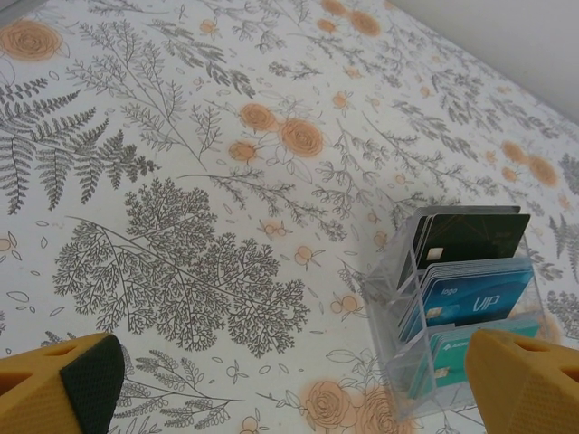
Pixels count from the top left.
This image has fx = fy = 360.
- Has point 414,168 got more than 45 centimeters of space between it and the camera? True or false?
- false
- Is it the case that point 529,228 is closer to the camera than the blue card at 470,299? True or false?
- false
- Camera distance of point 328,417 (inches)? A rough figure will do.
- Maybe 9 inches.
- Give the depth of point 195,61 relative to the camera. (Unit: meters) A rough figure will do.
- The depth is 0.30 meters.
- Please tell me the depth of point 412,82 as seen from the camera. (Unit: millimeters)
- I'd say 390 millimeters.
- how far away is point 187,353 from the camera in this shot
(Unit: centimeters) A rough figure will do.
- 21 centimeters.
